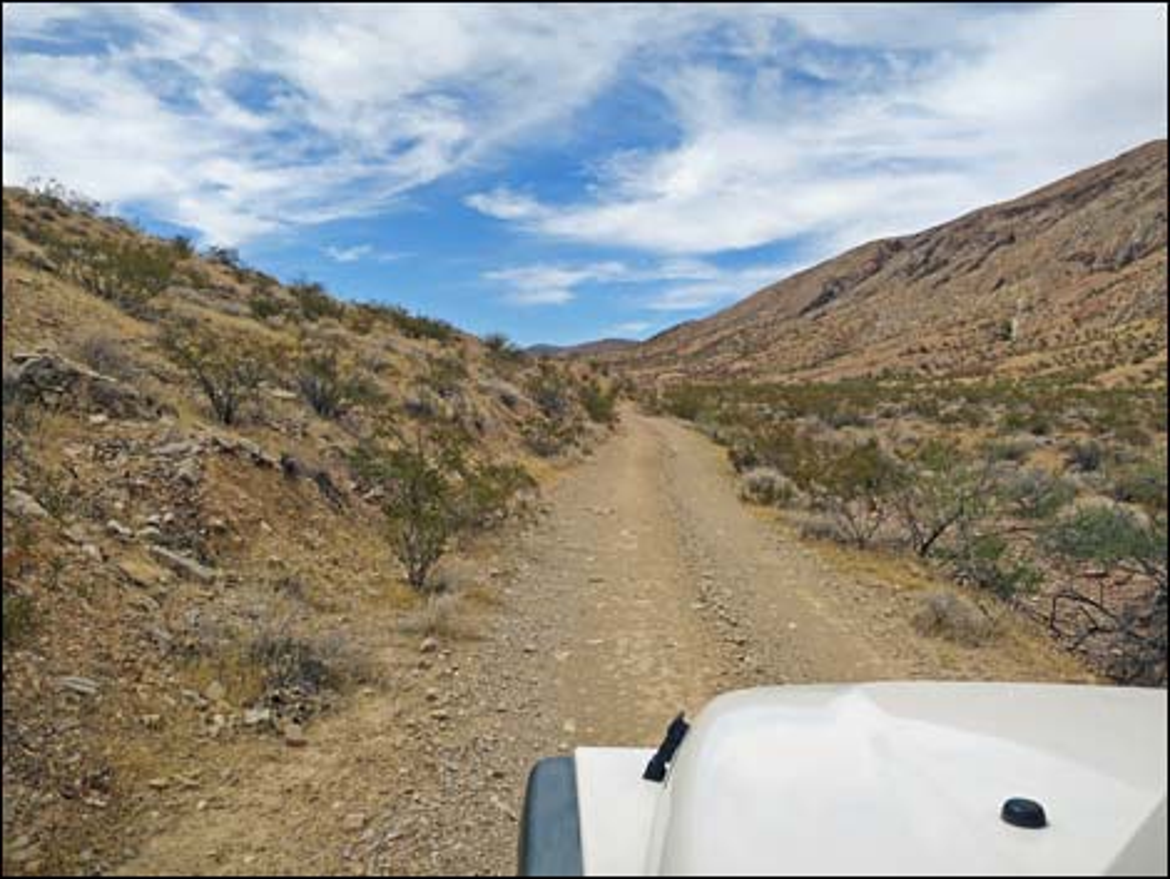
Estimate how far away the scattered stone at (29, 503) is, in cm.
566.8
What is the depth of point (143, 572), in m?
5.926
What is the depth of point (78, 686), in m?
4.391
